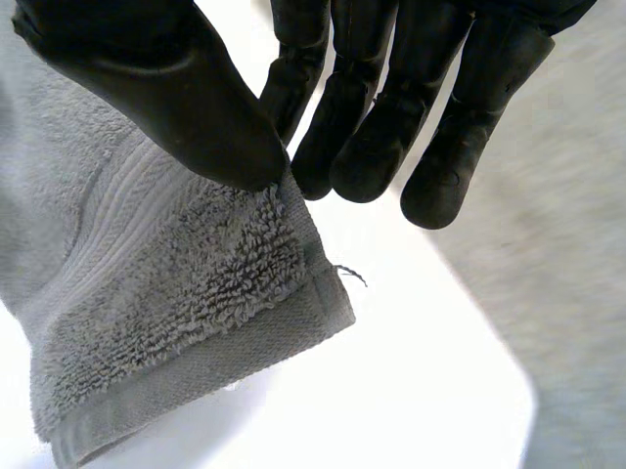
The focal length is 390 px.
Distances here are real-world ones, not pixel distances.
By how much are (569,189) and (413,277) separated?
271 mm

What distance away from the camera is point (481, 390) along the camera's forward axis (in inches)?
24.77

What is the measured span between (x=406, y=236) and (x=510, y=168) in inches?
8.13

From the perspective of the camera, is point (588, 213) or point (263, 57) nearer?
point (588, 213)

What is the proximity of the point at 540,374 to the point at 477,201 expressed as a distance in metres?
0.312

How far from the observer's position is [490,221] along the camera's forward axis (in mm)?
635

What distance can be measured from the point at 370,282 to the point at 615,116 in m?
0.407

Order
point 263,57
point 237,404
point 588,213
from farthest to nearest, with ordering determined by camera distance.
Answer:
point 263,57 → point 588,213 → point 237,404

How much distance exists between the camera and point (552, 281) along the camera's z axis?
60.0cm

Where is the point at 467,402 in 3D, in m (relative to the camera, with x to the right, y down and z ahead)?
(0.245, 0.266, 0.594)

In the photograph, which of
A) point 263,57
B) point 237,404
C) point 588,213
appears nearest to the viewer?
point 237,404

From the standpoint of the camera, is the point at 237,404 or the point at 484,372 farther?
the point at 484,372

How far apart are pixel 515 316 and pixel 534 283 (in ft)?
0.219

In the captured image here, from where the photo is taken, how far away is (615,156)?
20.70 inches

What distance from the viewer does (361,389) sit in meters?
0.493

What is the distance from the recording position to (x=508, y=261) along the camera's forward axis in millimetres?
632

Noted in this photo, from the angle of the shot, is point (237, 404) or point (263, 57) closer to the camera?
point (237, 404)

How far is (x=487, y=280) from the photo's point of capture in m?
0.661

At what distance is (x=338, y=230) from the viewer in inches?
24.75

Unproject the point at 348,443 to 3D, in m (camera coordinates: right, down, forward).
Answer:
(0.046, 0.249, 0.449)

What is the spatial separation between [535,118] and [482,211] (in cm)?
16.0

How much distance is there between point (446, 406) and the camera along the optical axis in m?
0.563

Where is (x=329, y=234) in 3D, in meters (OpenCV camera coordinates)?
(0.031, 0.004, 0.608)
